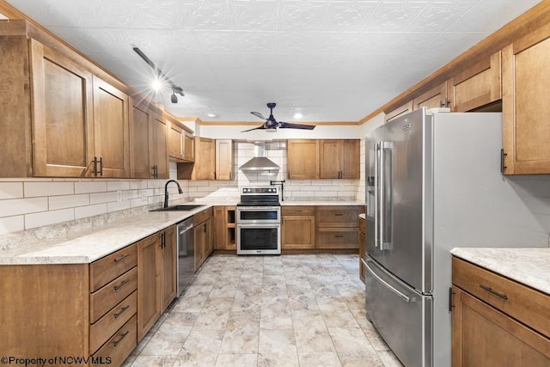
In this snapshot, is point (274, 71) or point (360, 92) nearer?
point (274, 71)

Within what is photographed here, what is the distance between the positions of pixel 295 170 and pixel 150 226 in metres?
3.05

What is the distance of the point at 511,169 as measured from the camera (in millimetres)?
1486

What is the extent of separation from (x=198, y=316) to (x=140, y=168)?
61.6 inches

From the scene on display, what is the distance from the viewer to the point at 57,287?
4.55 ft

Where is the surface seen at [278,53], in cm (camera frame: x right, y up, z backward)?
(3, 115, -225)

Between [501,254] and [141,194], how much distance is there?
356 cm

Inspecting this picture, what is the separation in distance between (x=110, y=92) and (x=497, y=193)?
284 centimetres

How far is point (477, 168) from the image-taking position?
155 cm

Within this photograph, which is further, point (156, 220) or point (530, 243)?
point (156, 220)

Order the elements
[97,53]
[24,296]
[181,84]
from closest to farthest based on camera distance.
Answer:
[24,296]
[97,53]
[181,84]

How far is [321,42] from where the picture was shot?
2074 mm

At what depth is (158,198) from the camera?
3.82 meters

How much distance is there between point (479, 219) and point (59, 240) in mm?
2769

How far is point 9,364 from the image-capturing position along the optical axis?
138 centimetres

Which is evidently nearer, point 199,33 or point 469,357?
point 469,357

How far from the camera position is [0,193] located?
5.13 ft

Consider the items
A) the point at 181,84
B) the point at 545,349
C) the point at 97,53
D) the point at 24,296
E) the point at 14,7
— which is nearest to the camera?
the point at 545,349

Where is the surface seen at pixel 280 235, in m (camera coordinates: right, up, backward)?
(0.10, -0.92, -4.47)

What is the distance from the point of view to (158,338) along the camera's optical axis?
6.97 feet

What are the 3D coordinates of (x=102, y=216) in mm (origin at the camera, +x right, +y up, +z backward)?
(-1662, -315, -2449)

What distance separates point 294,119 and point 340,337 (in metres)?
3.62

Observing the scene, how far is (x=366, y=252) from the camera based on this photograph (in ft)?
8.01
